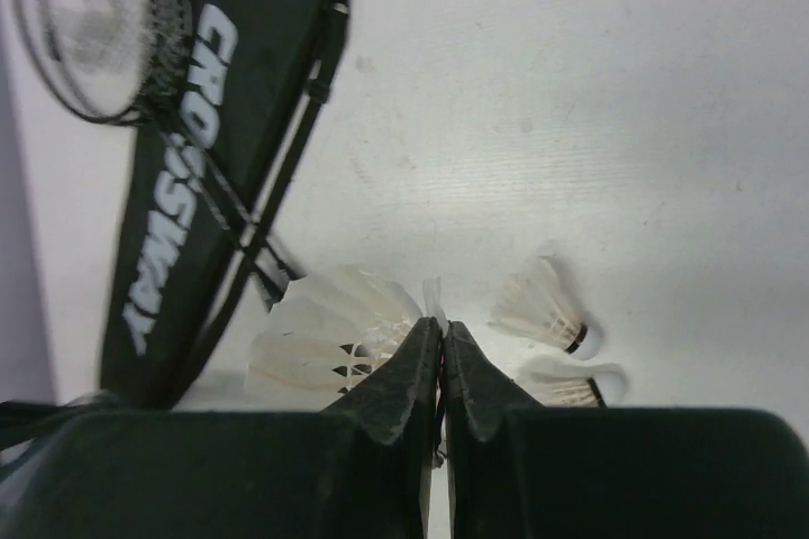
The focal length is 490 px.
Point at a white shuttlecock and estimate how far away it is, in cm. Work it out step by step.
Position in the image: (563, 384)
Endpoints: (517, 377), (627, 390)
Size in pixels = √((627 − 517)² + (390 − 377)²) = 111 px
True size ≈ 8.6 cm
Depth = focal length × true size ÷ size in pixels = 490 × 8.6 ÷ 111 = 38.0 cm
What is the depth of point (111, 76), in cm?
52.0
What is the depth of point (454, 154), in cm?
40.6
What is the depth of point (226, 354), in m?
0.515
